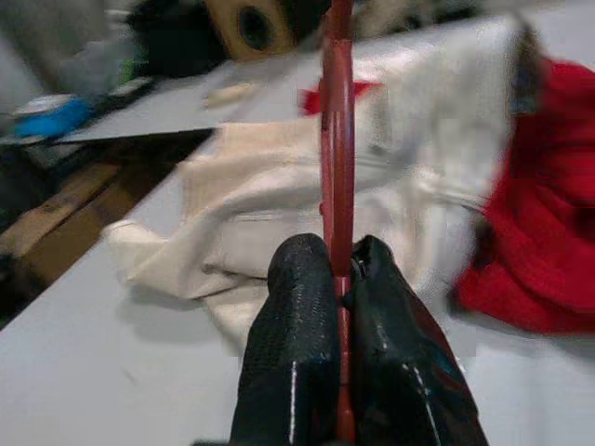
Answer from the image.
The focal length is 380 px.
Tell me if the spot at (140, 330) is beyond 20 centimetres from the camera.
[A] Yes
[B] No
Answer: A
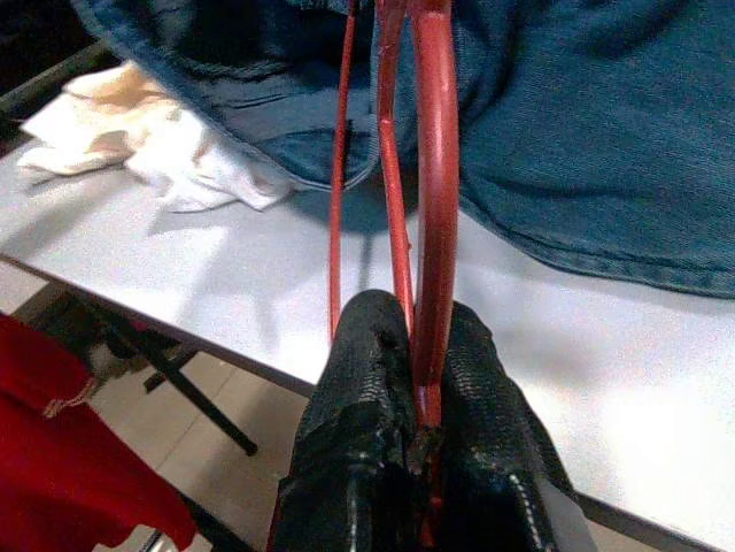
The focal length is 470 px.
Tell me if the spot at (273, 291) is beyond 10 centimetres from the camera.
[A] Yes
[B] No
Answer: A
